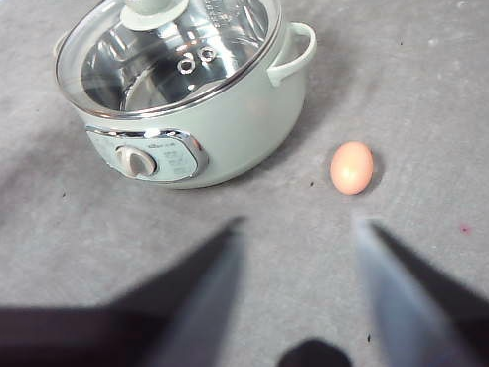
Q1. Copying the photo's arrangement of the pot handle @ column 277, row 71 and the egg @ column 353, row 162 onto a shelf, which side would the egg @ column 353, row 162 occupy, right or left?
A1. right

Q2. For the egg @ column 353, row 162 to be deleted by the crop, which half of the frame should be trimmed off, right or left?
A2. right

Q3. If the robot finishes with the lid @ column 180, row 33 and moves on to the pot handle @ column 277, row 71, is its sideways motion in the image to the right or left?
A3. right

